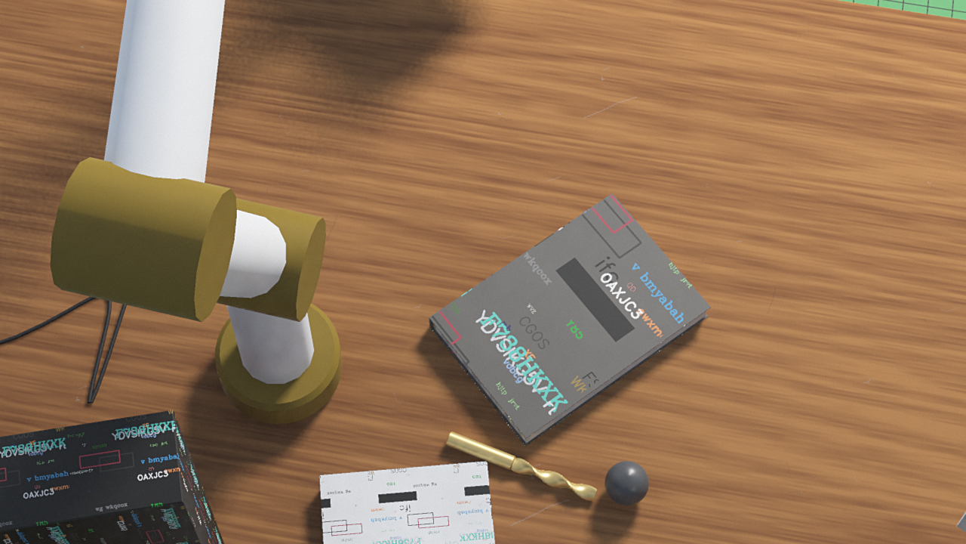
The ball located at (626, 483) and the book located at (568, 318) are 14 centimetres apart.
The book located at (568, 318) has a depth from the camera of 147 centimetres.
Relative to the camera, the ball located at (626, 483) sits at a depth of 140 centimetres.
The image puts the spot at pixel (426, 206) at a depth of 153 centimetres.
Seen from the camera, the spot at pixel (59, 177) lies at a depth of 154 centimetres.
